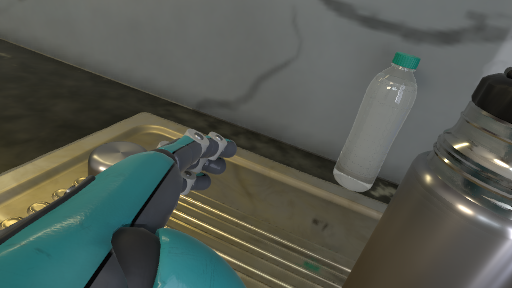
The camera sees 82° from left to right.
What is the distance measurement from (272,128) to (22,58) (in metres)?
0.547

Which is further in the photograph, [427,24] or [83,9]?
[83,9]

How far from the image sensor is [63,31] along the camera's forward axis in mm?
619

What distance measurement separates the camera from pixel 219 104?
55.7 centimetres

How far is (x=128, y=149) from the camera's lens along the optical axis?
1.086ft

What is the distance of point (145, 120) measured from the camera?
50.0cm

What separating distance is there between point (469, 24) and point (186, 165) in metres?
0.443

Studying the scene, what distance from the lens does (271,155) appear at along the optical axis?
49.1 centimetres

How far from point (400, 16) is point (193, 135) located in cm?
40.3

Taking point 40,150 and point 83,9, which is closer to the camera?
point 40,150

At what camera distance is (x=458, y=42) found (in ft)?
1.292

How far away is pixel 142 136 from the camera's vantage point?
469mm

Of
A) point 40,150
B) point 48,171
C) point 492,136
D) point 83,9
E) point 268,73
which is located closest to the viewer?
point 492,136

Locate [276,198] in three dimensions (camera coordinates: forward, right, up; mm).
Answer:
(405, 28, -75)

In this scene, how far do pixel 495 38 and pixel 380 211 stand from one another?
0.269m

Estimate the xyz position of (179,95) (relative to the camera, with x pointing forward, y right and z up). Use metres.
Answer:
(0.581, -0.151, 0.096)

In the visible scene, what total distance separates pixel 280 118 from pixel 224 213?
0.751 feet

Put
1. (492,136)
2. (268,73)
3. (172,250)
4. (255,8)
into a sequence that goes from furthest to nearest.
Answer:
(268,73) > (255,8) > (492,136) > (172,250)

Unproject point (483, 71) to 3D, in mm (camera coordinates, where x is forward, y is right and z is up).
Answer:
(397, 306, 98)

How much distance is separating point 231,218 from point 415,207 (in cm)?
24.4

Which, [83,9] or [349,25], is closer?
[349,25]

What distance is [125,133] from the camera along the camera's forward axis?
0.454 metres

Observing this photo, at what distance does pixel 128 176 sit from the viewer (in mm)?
68
